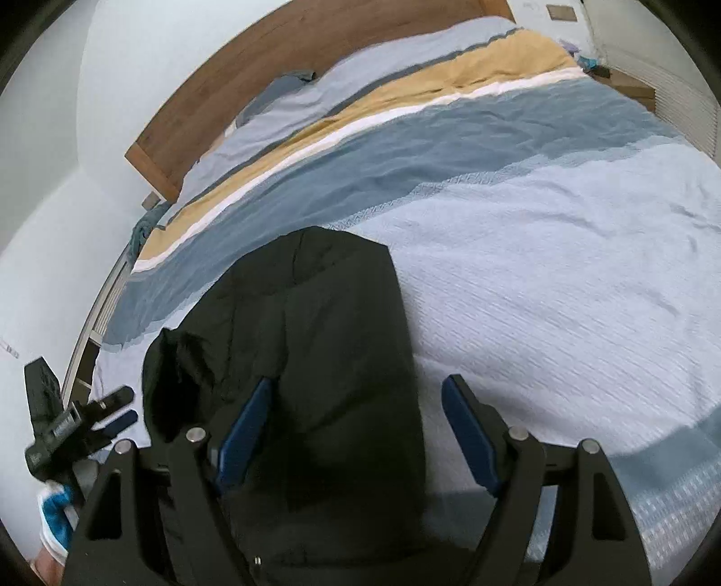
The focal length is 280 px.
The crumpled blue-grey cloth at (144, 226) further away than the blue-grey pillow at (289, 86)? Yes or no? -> Yes
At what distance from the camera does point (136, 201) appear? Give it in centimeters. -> It's roughly 115.0 cm from the lens.
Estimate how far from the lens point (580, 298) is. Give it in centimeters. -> 14.9 cm.
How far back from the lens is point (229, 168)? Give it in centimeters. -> Roughly 77.0 cm from the viewpoint.
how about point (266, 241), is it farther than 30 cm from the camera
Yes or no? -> Yes
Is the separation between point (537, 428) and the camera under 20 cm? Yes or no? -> Yes
